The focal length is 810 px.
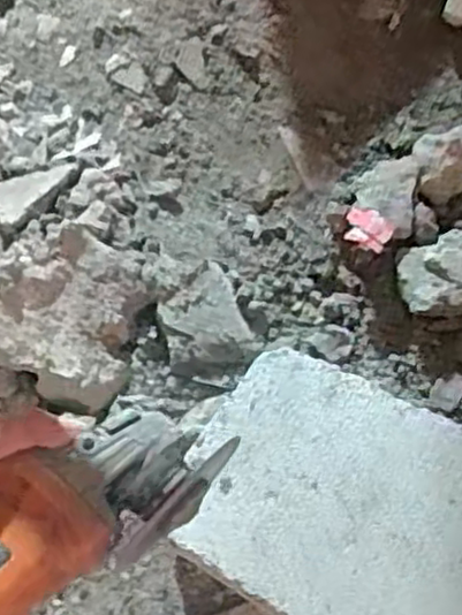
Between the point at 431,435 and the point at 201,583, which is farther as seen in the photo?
the point at 201,583

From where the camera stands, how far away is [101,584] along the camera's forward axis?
0.691m

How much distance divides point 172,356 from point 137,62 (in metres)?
0.370

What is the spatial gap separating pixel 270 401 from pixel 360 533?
0.434 feet

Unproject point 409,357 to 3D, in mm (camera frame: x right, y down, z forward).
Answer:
(175, 49, 782)

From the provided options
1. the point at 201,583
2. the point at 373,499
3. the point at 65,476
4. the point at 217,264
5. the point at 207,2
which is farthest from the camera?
the point at 207,2

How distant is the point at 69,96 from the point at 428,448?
24.43 inches

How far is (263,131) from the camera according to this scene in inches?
35.19

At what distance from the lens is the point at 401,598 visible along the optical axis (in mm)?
550

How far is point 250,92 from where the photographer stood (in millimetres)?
908

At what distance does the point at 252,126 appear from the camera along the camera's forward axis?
0.898 m

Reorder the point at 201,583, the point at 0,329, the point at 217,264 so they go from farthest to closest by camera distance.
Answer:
1. the point at 217,264
2. the point at 0,329
3. the point at 201,583

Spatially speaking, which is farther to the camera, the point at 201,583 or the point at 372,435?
the point at 201,583

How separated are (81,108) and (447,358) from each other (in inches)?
20.20

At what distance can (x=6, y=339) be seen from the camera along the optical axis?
75.4cm

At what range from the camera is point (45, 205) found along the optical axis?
2.851 feet

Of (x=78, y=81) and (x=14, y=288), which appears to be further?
(x=78, y=81)

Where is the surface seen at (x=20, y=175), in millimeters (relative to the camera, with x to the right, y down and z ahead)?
(-228, -141, 918)

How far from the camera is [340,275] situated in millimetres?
823

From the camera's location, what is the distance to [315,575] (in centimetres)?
57.4

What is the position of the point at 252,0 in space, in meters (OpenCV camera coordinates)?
(0.026, -0.337, 0.930)

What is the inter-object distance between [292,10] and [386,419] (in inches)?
20.14

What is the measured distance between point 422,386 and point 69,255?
0.366m
